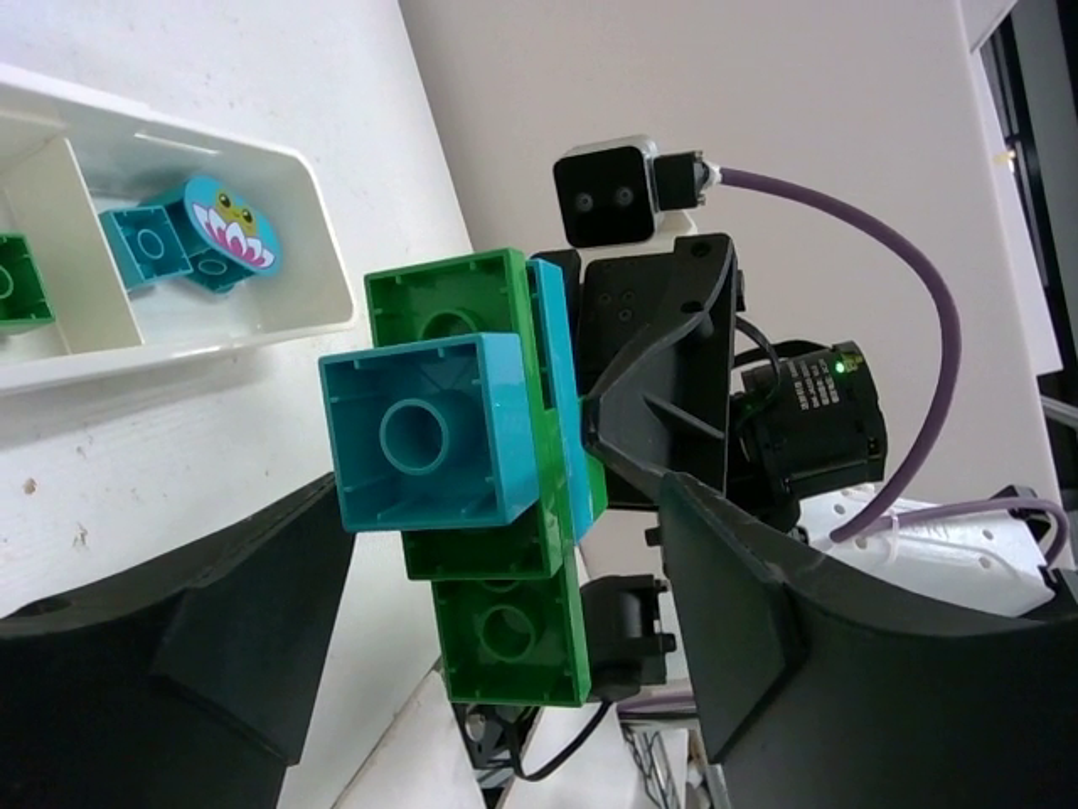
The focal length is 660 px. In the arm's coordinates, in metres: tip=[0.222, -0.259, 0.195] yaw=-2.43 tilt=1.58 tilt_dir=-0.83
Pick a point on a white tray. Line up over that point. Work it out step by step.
White tray: pixel (85, 152)
Spot straight below the gripper: (516, 485)
Gap right in the picture ≈ -0.068 m
Gap up in the picture ≈ 0.160 m
Picture right, in the arm's axes = (cos(yaw), sin(yaw)) = (cos(-2.43), sin(-2.43)) = (-0.757, -0.653)
Picture up, in the arm's axes = (-sin(yaw), cos(yaw)) = (0.653, -0.757)
Move = gap right × picture right + gap up × picture up = -0.068 × (-0.757, -0.653) + 0.160 × (0.653, -0.757) = (0.156, -0.077) m
Target = tip + move = (0.222, -0.259) + (0.156, -0.077) = (0.378, -0.336) m
Length of the move = √(0.156² + (-0.077)²) = 0.174 m
Lined up to begin with (within 0.02 m)? 0.174 ≥ 0.02, so no
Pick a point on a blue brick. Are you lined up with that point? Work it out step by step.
Blue brick: pixel (428, 417)
Spot straight below the gripper: (516, 485)
Gap right in the picture ≈ -0.037 m
Gap up in the picture ≈ -0.009 m (measured parallel to the ground, though from here the point appears above the landing spot)
Picture right, in the arm's axes = (cos(yaw), sin(yaw)) = (cos(-2.43), sin(-2.43)) = (-0.757, -0.653)
Picture up, in the arm's axes = (-sin(yaw), cos(yaw)) = (0.653, -0.757)
Move = gap right × picture right + gap up × picture up = -0.037 × (-0.757, -0.653) + (-0.009) × (0.653, -0.757) = (0.022, 0.031) m
Target = tip + move = (0.222, -0.259) + (0.022, 0.031) = (0.244, -0.228) m
Length of the move = √(0.022² + 0.031²) = 0.038 m
Lined up (within 0.02 m)? 0.038 ≥ 0.02, so no
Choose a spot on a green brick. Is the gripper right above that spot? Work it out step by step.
Green brick: pixel (514, 649)
Spot straight below the gripper: (516, 485)
Gap right in the picture ≈ 0.012 m
Gap up in the picture ≈ -0.032 m
Picture right, in the arm's axes = (cos(yaw), sin(yaw)) = (cos(-2.43), sin(-2.43)) = (-0.757, -0.653)
Picture up, in the arm's axes = (-sin(yaw), cos(yaw)) = (0.653, -0.757)
Move = gap right × picture right + gap up × picture up = 0.012 × (-0.757, -0.653) + (-0.032) × (0.653, -0.757) = (-0.030, 0.016) m
Target = tip + move = (0.222, -0.259) + (-0.030, 0.016) = (0.192, -0.243) m
Length of the move = √((-0.030)² + 0.016²) = 0.034 m
Lined up (within 0.02 m)? 0.034 ≥ 0.02, so no
